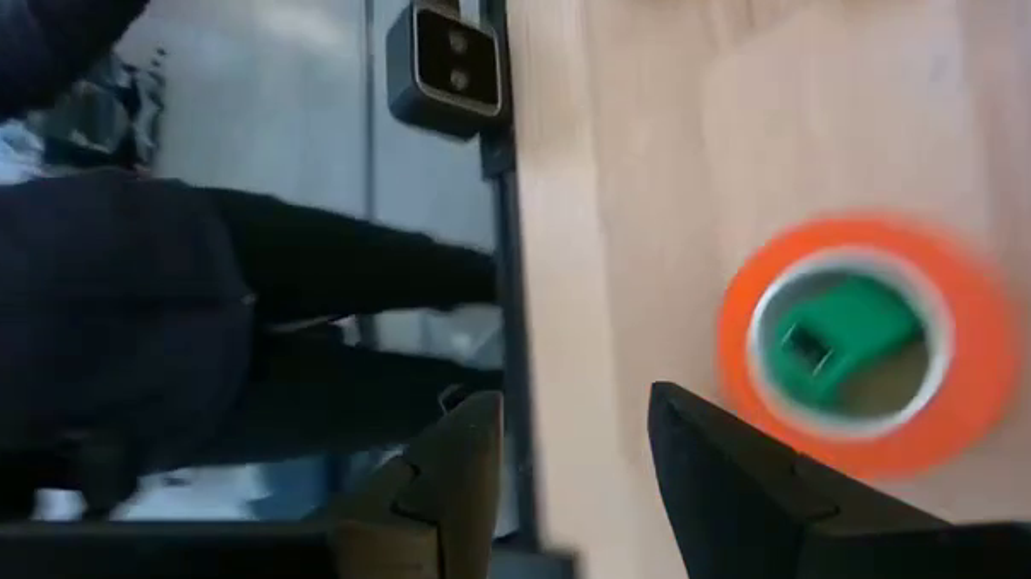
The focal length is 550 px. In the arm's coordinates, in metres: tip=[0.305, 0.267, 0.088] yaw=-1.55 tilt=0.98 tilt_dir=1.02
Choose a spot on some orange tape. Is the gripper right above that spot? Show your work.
Orange tape: pixel (965, 409)
Where the gripper would land: (729, 397)
Gap right in the picture ≈ 0.048 m
Gap up in the picture ≈ -0.001 m
Picture right, in the arm's axes = (cos(yaw), sin(yaw)) = (cos(-1.55), sin(-1.55)) = (0.021, -1.000)
Picture up, in the arm's axes = (-sin(yaw), cos(yaw)) = (1.000, 0.021)
Move = gap right × picture right + gap up × picture up = 0.048 × (0.021, -1.000) + (-0.001) × (1.000, 0.021) = (0.000, -0.048) m
New position = tip + move = (0.305, 0.267) + (0.000, -0.048) = (0.305, 0.219) m
Length of the move = √(0.000² + (-0.048)²) = 0.048 m
Lined up (within 0.02 m)? 0.048 ≥ 0.02, so no
